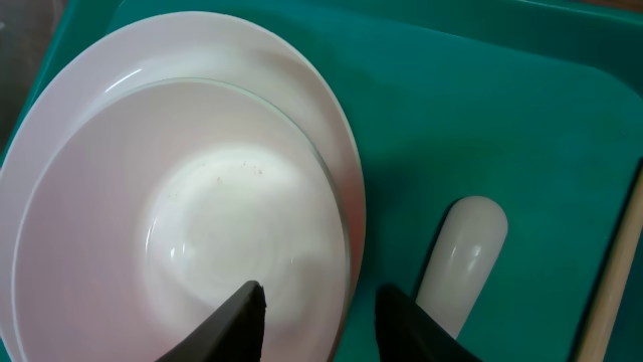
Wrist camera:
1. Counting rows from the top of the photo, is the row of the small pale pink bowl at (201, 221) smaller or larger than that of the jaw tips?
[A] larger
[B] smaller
[B] smaller
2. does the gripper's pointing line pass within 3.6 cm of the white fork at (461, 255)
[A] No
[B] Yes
[A] No
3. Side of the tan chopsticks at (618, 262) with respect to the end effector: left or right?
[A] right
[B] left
[A] right
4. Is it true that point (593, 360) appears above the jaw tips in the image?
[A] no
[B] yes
[A] no
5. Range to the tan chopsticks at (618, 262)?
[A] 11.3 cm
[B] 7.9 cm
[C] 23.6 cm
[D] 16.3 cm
[A] 11.3 cm
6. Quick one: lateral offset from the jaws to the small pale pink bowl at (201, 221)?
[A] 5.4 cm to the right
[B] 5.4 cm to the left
[B] 5.4 cm to the left
